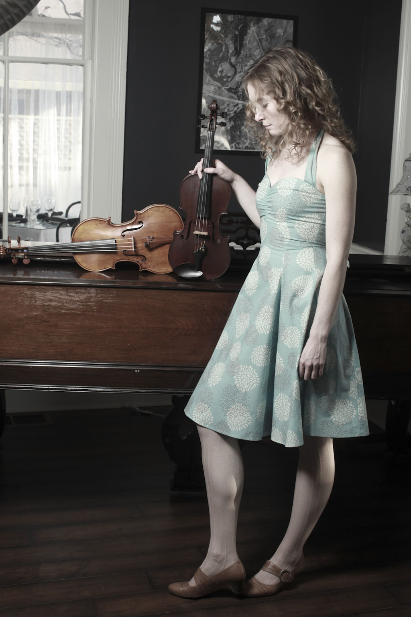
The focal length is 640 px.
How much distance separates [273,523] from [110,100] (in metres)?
2.67

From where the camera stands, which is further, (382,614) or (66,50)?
(66,50)

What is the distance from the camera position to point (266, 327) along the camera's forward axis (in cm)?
181

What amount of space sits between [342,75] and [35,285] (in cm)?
299

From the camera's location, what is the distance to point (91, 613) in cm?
186

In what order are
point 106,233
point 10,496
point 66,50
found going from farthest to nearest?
point 66,50 > point 10,496 > point 106,233

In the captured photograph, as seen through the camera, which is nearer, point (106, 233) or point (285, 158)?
point (285, 158)

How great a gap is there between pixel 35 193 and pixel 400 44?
2.33 meters

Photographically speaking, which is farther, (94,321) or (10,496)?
(10,496)

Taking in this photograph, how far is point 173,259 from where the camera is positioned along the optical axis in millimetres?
2129

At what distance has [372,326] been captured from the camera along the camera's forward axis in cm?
210

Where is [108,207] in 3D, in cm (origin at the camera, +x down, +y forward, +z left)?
(-63, 401, 61)

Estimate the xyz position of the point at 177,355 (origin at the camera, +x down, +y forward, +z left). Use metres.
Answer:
(0.15, 2.07, 0.09)

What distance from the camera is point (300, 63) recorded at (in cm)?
174

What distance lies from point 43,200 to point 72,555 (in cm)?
250

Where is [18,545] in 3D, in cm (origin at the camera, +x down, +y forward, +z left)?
(82, 222, 65)

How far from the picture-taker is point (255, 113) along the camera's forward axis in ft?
6.08

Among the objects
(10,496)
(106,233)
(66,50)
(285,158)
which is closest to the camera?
(285,158)

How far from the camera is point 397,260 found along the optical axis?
99.0 inches

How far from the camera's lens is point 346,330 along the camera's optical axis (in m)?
1.87

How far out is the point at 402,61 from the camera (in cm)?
353

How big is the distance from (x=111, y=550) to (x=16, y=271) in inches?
39.7

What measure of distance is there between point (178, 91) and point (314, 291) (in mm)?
2639
